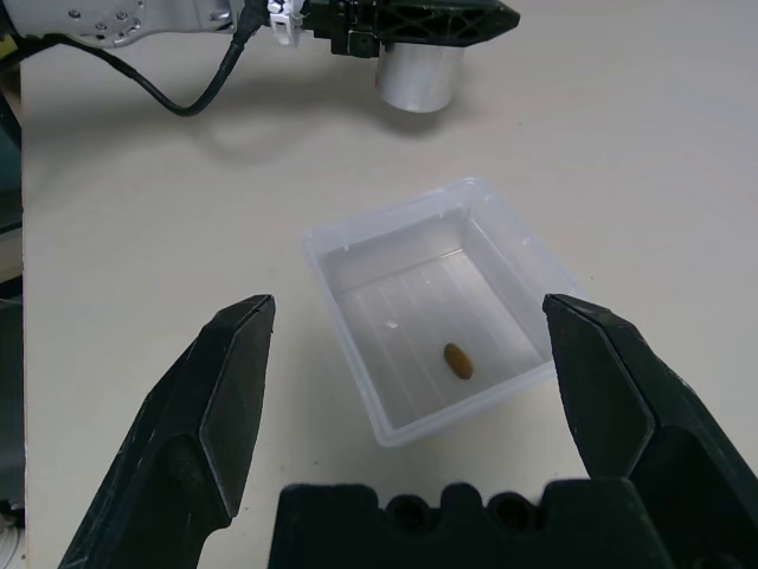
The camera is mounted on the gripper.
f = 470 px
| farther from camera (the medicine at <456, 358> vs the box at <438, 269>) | The box |
